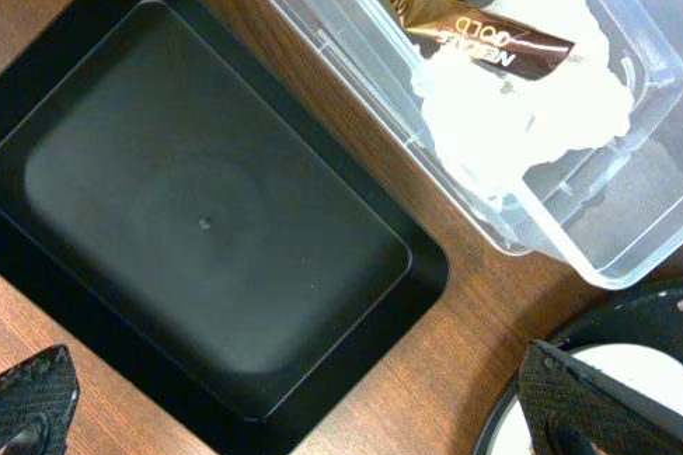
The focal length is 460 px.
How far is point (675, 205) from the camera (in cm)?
24.2
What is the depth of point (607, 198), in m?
0.321
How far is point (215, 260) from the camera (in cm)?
30.3
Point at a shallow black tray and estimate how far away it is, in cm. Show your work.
Location: (136, 177)
Edge pixels: (16, 59), (347, 391)
Size in the image = √((347 − 16)² + (391 − 59)²) = 469 px
Actual size ≈ 27.6 cm
Distance = focal length × actual size ÷ size in the image = 460 × 27.6 ÷ 469 = 27.1 cm
